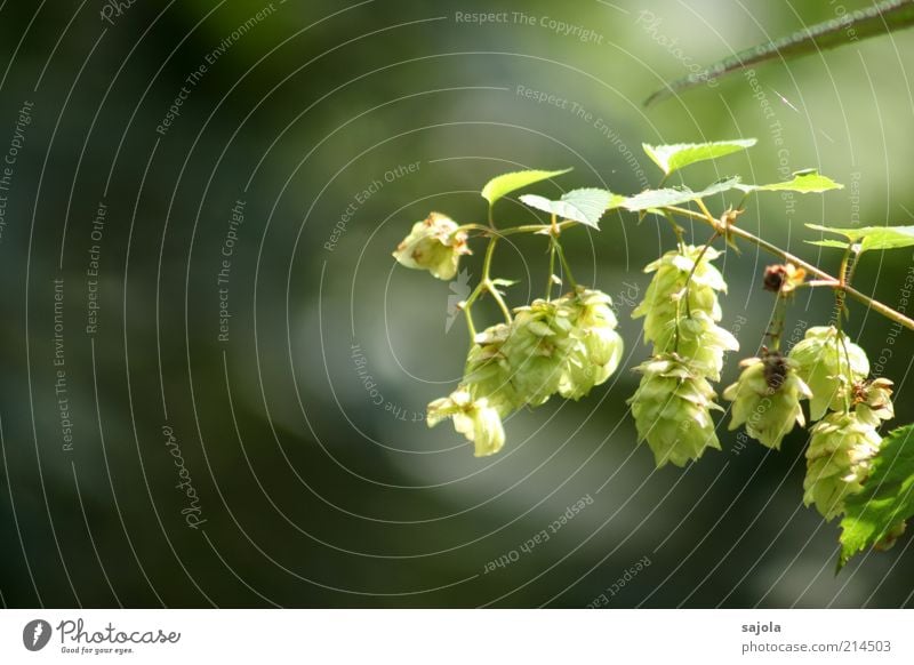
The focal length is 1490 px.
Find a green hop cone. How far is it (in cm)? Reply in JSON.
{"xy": [674, 410], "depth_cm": 41.5}
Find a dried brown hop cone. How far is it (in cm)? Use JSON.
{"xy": [433, 247], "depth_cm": 44.5}
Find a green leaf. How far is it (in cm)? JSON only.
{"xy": [675, 195], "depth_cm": 40.1}
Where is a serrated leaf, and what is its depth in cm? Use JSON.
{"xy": [692, 152], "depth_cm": 43.6}
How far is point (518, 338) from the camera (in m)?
0.420
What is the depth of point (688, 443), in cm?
41.7
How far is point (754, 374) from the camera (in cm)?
41.2
